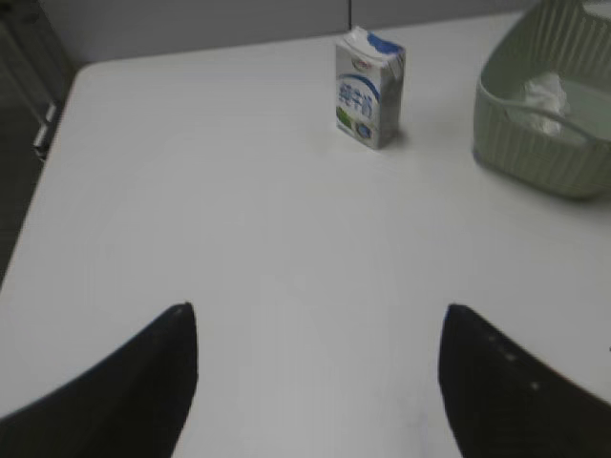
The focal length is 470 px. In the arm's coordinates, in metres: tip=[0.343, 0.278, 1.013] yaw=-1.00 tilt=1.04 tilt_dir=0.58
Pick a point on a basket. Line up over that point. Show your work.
Basket: pixel (535, 162)
Spot straight below the gripper: below the image
Offset right in the image: about 0.206 m
Offset up in the image: about 0.263 m
Image right, in the arm's axes = (cos(yaw), sin(yaw)) = (cos(-1.00), sin(-1.00)) = (0.540, -0.841)
Image up, in the arm's axes = (-sin(yaw), cos(yaw)) = (0.841, 0.540)
Move = offset right * image right + offset up * image up = 0.206 * (0.540, -0.841) + 0.263 * (0.841, 0.540) = (0.332, -0.031) m
Target = tip + move = (0.343, 0.278) + (0.332, -0.031) = (0.675, 0.247) m
Distance to move = sqrt(0.332^2 + (-0.031)^2) = 0.333 m
Lined up already (within 0.02 m)? 0.333 >= 0.02, so no
